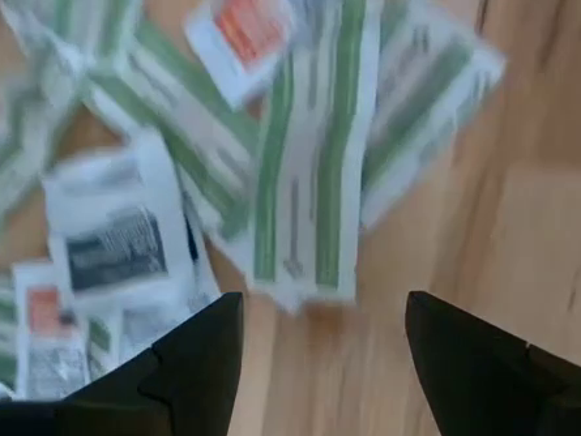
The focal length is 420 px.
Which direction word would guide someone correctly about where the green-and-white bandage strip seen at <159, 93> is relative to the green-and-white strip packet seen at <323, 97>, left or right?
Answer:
left
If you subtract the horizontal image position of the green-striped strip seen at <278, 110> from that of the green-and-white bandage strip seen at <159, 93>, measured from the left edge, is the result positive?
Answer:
no
